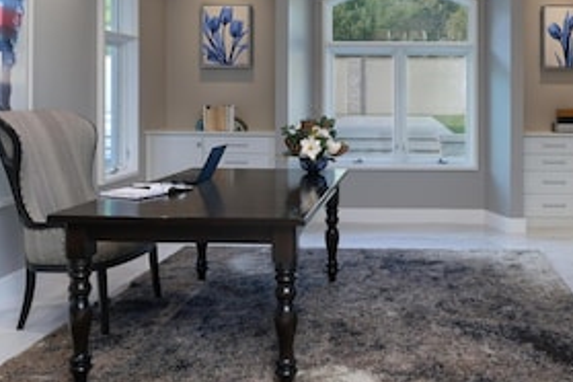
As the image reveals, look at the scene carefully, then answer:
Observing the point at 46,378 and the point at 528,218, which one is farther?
the point at 528,218

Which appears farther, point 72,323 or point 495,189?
point 495,189

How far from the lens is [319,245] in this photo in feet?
17.9

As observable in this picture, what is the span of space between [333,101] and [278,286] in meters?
4.06

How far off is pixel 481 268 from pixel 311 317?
147cm

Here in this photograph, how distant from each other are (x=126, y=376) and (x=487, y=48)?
4.52 meters

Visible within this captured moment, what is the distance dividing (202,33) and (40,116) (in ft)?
9.48

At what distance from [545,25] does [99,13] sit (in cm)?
392

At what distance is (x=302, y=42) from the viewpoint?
6214mm

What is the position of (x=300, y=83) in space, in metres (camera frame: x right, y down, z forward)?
(0.15, -1.01, 6.17)

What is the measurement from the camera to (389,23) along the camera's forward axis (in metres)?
6.39

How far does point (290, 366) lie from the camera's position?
2.83 meters

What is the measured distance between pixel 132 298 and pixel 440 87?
12.0 feet

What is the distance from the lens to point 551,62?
5.96 m

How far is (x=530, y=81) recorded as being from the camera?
6.07m

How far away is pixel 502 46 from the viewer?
5658 millimetres

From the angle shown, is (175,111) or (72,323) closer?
(72,323)

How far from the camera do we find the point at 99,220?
2819 millimetres

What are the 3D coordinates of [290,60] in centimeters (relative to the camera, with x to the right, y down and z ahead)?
(5, -114, 579)

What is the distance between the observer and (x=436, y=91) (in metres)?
6.42

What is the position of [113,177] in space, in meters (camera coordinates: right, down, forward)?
(-1.34, -0.14, 5.64)
